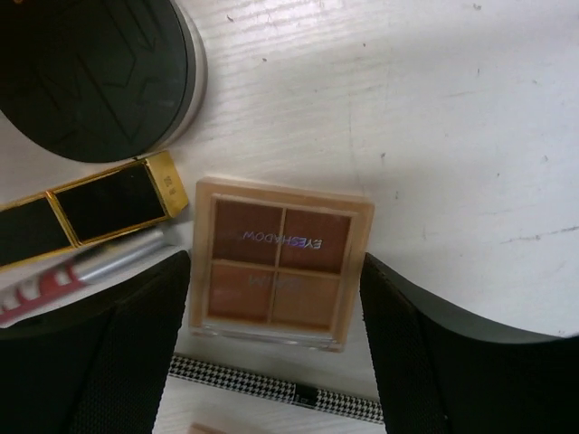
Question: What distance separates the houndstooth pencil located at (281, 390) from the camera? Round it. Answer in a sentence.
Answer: The camera sees the houndstooth pencil located at (281, 390) at a depth of 17 centimetres.

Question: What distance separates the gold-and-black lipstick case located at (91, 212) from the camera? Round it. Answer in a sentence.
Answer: The camera sees the gold-and-black lipstick case located at (91, 212) at a depth of 12 centimetres.

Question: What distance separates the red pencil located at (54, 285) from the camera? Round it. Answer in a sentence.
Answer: The camera sees the red pencil located at (54, 285) at a depth of 14 centimetres.

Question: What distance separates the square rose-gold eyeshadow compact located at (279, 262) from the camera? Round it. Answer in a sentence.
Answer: The camera sees the square rose-gold eyeshadow compact located at (279, 262) at a depth of 14 centimetres.

